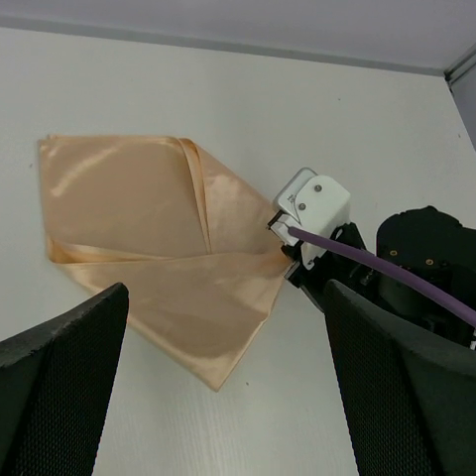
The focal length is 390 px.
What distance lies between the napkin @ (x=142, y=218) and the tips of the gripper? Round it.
Approximately 34 centimeters

